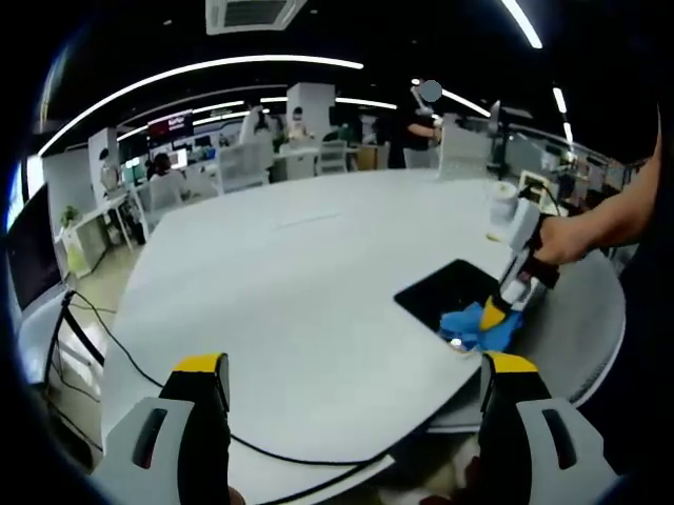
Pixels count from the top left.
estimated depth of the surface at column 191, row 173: 2.100m
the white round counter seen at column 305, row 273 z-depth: 0.442m
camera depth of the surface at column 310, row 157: 2.907m
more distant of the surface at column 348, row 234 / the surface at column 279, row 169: the surface at column 279, row 169
